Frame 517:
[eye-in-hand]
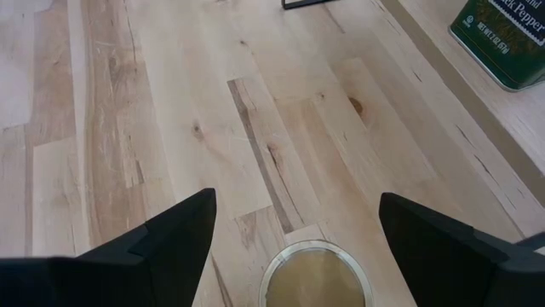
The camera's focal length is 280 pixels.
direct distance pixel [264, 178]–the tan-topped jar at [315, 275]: 15.1 centimeters
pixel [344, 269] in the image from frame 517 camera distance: 14.7 centimeters
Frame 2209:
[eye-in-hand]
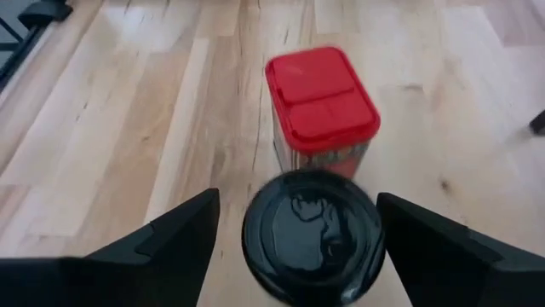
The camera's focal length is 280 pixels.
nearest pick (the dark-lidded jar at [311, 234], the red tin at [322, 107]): The dark-lidded jar
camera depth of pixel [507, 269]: 5.5 centimeters
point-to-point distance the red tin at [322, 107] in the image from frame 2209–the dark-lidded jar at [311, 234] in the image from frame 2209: 7.4 centimeters
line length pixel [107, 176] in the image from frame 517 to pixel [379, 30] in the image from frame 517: 39.6 centimeters
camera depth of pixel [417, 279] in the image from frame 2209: 8.1 centimeters
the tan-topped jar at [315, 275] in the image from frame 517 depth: 14.7 centimeters
